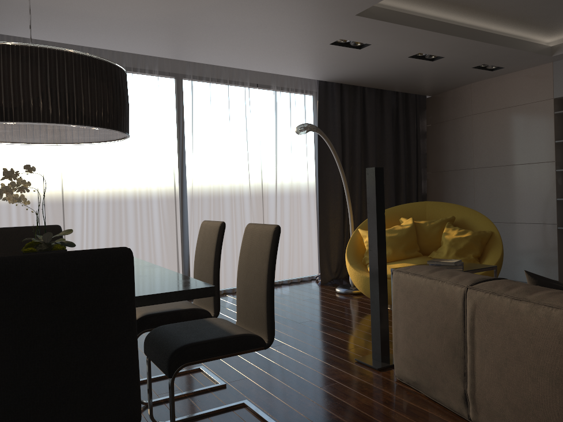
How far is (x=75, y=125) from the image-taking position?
2150mm

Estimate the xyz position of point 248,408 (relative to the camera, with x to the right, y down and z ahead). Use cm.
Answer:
(-17, 103, 268)

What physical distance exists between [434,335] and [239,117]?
421 centimetres

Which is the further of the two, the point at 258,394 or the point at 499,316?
the point at 258,394

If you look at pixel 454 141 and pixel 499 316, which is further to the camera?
pixel 454 141

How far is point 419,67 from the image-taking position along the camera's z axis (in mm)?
5494

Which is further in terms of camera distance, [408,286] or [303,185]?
[303,185]

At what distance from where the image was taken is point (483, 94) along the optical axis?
6.18m

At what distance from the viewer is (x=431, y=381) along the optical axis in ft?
8.28

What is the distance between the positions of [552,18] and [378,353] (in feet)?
11.6

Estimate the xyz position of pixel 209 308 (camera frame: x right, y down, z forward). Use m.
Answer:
(-0.42, 0.58, 3.07)

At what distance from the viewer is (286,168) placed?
6.43 meters

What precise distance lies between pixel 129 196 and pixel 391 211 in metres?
2.75

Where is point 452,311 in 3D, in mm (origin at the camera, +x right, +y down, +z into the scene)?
(811, 477, 2347)

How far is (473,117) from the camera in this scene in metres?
6.33

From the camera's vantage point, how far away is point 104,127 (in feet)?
7.42

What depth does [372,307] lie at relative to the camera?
3272mm

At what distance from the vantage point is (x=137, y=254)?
17.7 feet

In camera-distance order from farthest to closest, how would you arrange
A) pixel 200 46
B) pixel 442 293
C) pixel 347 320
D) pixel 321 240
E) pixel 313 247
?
pixel 313 247, pixel 321 240, pixel 200 46, pixel 347 320, pixel 442 293

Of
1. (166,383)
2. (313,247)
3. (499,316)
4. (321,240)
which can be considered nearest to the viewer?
(499,316)

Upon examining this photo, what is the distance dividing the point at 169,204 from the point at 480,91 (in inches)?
159

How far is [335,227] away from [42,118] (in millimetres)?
4625

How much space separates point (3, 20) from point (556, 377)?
4.34 m
